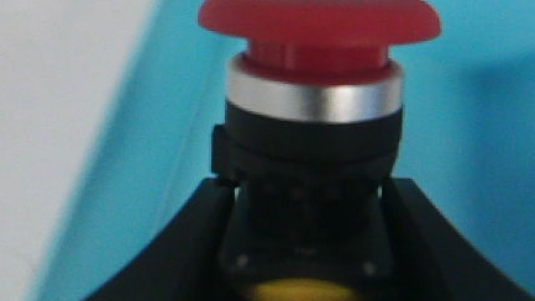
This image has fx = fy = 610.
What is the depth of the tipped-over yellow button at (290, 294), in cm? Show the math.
Actual span: about 1.6 cm
Opposite edges: (243, 292), (364, 299)
Apparent span = sqrt((364 - 243)^2 + (299 - 292)^2) = 121 px
Depth = focal length * actual span / apparent span = 610 * 1.6 / 121 = 8.1 cm
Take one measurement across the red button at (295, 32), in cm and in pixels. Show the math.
Actual span: about 3.3 cm
Opposite edges: (215, 32), (439, 32)
Apparent span = 439 - 215 = 224 px
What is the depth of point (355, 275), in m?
0.08
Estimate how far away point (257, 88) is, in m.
0.09
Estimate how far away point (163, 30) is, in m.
0.26
